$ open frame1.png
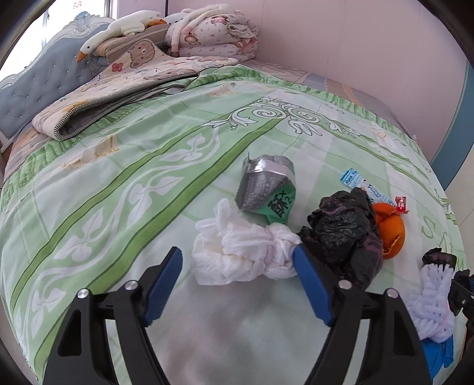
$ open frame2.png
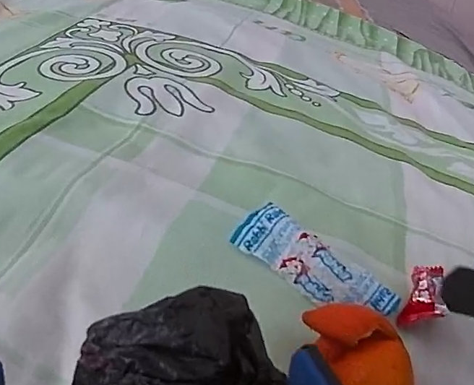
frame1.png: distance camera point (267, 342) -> 9.4 centimetres
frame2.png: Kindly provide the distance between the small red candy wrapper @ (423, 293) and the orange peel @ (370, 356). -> 6.2 centimetres
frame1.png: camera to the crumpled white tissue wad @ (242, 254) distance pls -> 10.8 centimetres
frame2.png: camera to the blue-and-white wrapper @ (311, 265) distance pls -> 19.7 centimetres
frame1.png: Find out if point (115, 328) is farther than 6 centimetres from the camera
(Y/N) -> Y
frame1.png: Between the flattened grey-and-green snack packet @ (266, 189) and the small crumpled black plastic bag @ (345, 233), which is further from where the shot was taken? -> the flattened grey-and-green snack packet
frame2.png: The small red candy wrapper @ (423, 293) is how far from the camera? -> 19.1 centimetres
